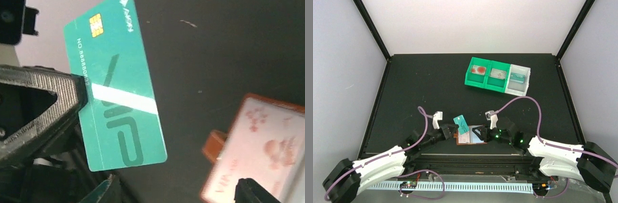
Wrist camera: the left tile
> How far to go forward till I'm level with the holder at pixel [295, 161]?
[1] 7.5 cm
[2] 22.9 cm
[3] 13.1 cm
1
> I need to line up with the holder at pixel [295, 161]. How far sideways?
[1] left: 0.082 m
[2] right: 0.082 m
2
